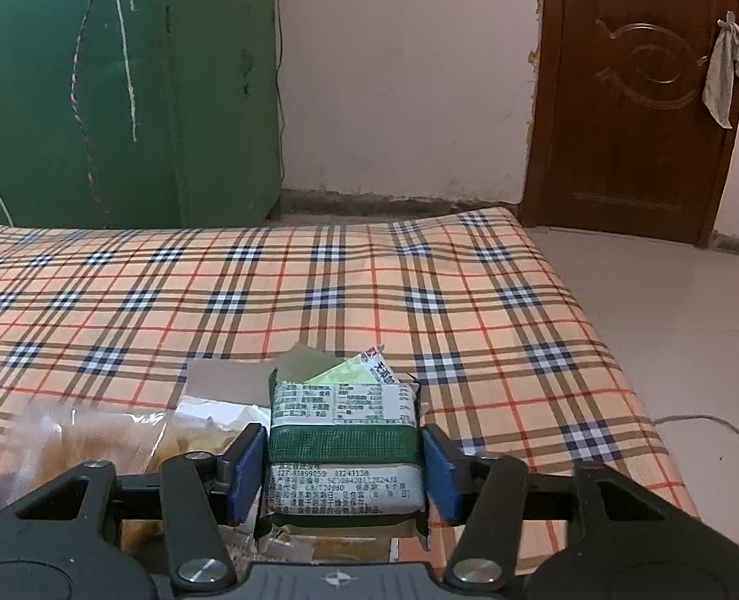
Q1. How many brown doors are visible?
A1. There is one brown door.

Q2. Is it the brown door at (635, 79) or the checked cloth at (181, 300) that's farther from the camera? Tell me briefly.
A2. The brown door is deeper.

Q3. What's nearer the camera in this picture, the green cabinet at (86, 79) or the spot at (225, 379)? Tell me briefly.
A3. The closer one is the spot at (225, 379).

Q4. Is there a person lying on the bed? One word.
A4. No

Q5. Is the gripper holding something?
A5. Yes, a printed package.

